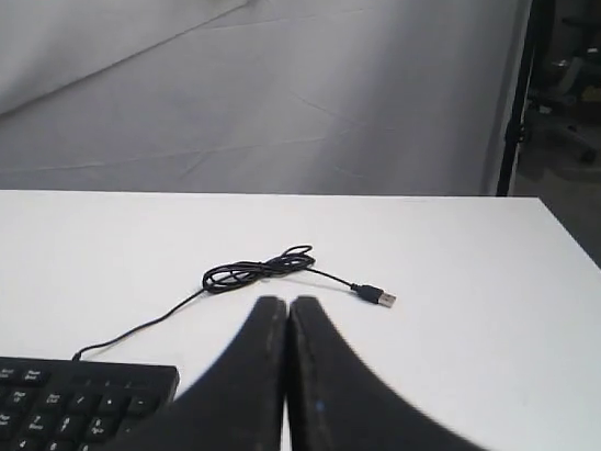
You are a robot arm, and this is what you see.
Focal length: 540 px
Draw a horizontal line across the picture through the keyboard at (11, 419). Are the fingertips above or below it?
above
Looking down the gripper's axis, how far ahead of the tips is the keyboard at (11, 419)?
177 mm
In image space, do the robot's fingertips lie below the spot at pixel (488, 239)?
yes
